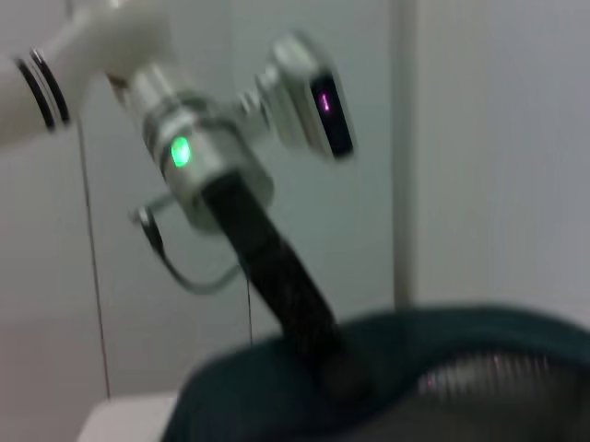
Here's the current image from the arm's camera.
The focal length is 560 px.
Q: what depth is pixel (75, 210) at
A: About 143 cm.
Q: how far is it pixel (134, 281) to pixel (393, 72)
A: About 85 cm.
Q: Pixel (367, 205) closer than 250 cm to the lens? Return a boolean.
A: True
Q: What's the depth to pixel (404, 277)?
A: About 145 cm.
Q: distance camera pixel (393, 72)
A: About 135 cm.
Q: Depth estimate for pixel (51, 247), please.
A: About 144 cm.
